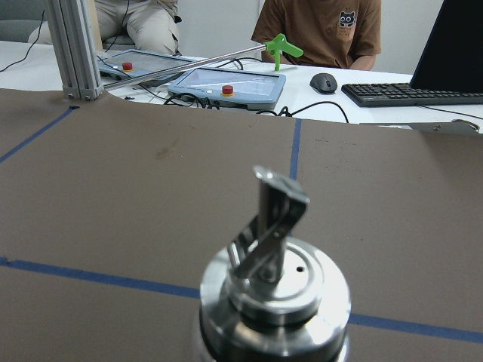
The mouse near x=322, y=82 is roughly eight centimetres across.
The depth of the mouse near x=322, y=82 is one hundred three centimetres.
